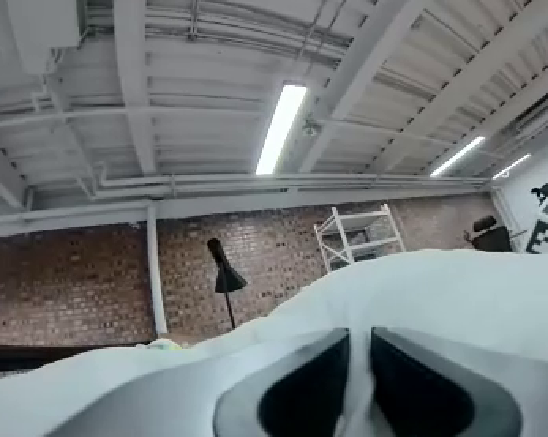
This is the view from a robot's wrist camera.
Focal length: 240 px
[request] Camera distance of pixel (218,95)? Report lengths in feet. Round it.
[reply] 7
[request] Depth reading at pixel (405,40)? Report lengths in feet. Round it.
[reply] 6
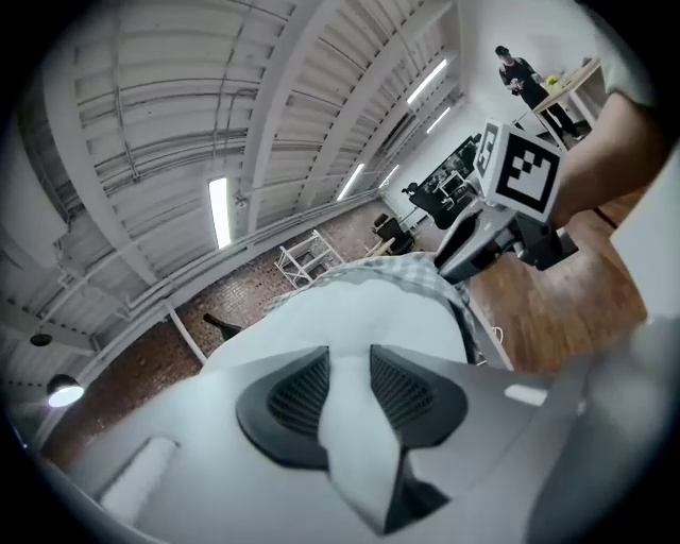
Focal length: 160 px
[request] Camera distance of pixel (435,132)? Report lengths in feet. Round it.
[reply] 13
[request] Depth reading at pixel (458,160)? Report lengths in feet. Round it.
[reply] 15
